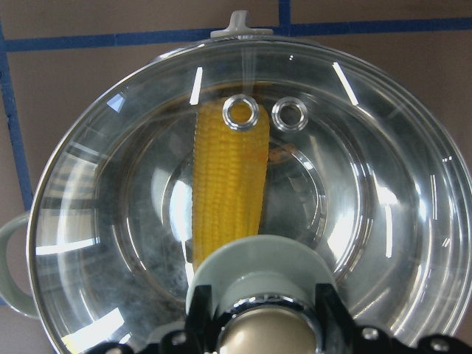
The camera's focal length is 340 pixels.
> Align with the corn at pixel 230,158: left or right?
Left.
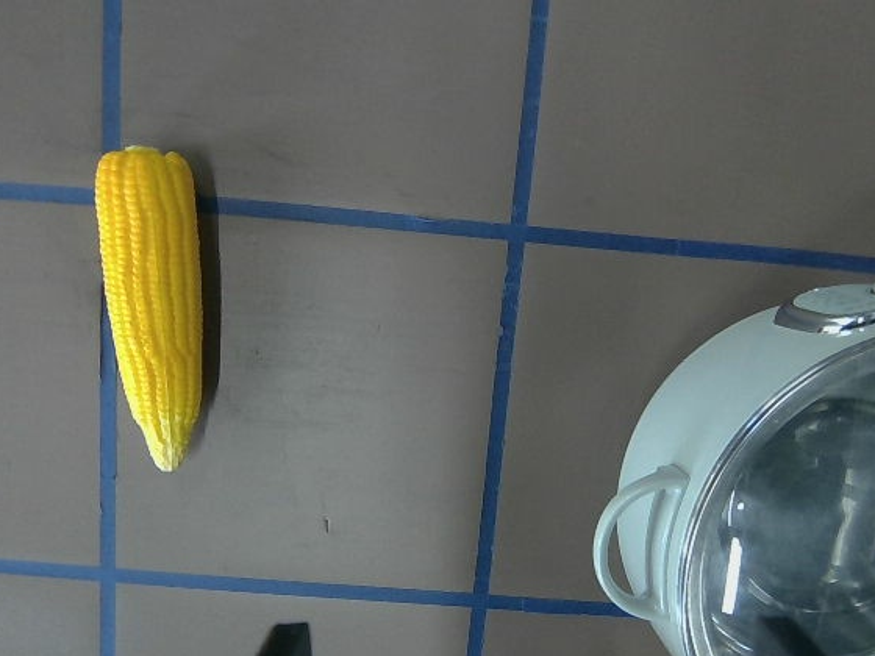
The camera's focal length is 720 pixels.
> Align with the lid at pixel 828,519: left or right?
Right.
